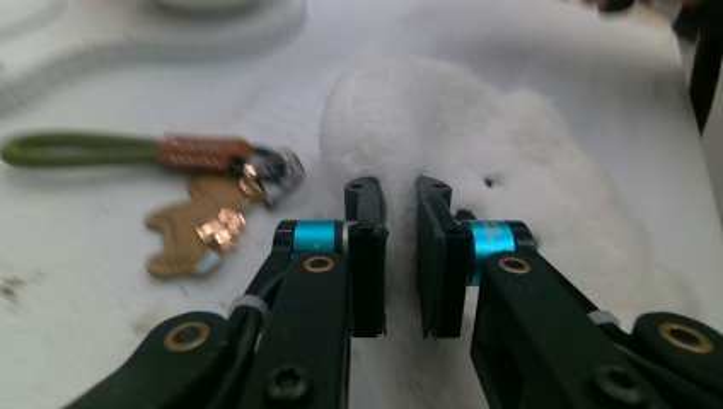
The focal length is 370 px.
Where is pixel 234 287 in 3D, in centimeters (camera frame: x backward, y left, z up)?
(-14.2, 4.9, -3.2)

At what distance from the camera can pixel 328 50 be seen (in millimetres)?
272

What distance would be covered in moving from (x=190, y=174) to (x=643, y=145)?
0.278 metres

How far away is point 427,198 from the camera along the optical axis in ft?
0.325

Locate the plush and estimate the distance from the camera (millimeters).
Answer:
(512, 154), 170 millimeters

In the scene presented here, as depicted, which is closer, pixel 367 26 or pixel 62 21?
pixel 62 21

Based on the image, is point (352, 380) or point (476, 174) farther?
point (476, 174)

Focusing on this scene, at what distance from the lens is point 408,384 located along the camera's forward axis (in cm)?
10.7

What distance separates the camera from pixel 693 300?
6.49 inches

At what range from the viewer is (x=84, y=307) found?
13.0 cm

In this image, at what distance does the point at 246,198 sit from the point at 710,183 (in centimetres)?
27.2

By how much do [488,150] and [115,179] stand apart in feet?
0.562

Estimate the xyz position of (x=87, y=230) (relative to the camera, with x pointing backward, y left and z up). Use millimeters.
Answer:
(-150, 112, -11)

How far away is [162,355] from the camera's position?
0.054m

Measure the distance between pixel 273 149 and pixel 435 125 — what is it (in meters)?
0.085

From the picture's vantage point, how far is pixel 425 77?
0.538ft

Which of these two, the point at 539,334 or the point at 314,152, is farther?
the point at 314,152

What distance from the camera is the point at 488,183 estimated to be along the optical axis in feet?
0.537
